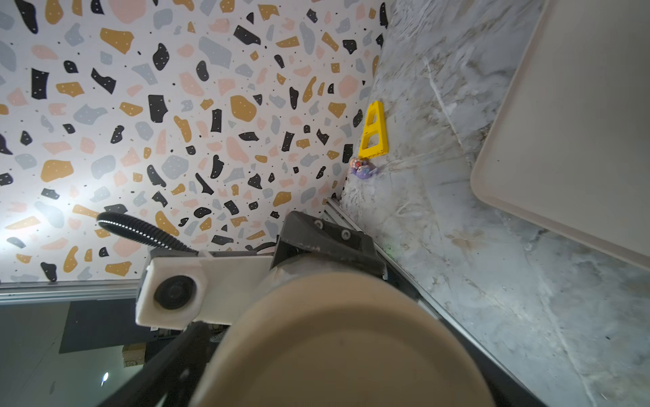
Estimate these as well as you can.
**Question:** How far do you reckon point [581, 58] is from point [70, 154] in centimeters?
**Answer:** Approx. 85.8 centimetres.

**Question:** What's the depth of point [585, 62] in this frame in centimeters?
**Answer:** Approx. 23.8 centimetres.

**Question:** Which one is closer up, point [467, 337] or point [70, 154]?
**Answer:** Point [467, 337].

**Question:** What distance is point [542, 288] from the camera at in centimeters?
**Answer:** Approx. 25.4 centimetres.

**Question:** Which is farther out, point [326, 113] or point [516, 226]?
**Answer:** Point [326, 113].

